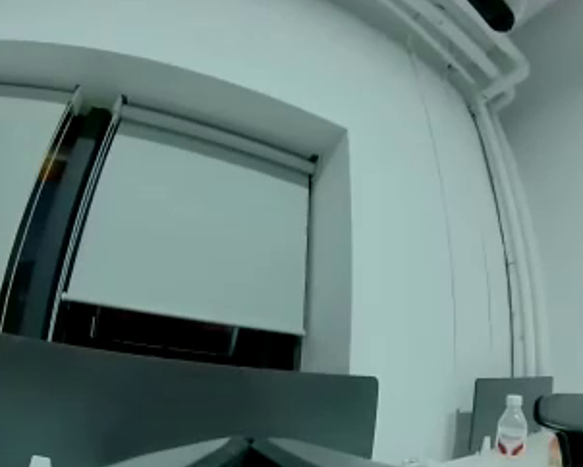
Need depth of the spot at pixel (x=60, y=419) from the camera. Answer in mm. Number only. 300
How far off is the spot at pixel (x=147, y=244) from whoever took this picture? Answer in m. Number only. 0.712
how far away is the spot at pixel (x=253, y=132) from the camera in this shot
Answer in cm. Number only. 97.0
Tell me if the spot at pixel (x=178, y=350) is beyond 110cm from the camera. No.
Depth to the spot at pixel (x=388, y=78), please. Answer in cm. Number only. 130.7
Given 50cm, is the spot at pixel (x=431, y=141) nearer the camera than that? No.
